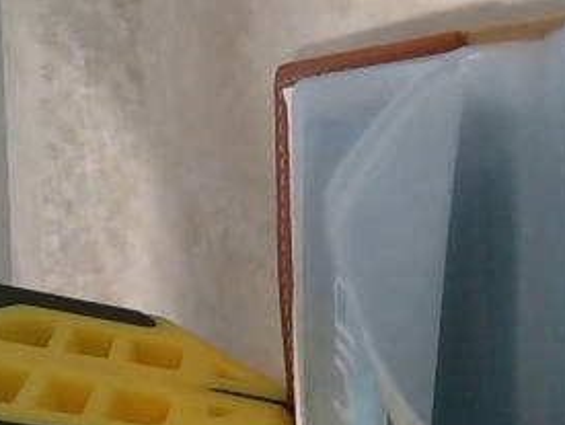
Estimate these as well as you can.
Question: Which one is deeper in the image, the surface at (126,85) or the surface at (545,23)?
Options: the surface at (126,85) | the surface at (545,23)
Answer: the surface at (126,85)

Question: Which one is deeper in the image, the surface at (23,228) or the surface at (442,120)?
Options: the surface at (23,228) | the surface at (442,120)
Answer: the surface at (23,228)

Question: Which one is deeper in the image, the surface at (116,224) or the surface at (422,401)?
Options: the surface at (116,224) | the surface at (422,401)
Answer: the surface at (116,224)

Question: What distance separates the surface at (430,167) from the camera?
Options: 3.8 in | 2.6 in
Answer: 3.8 in

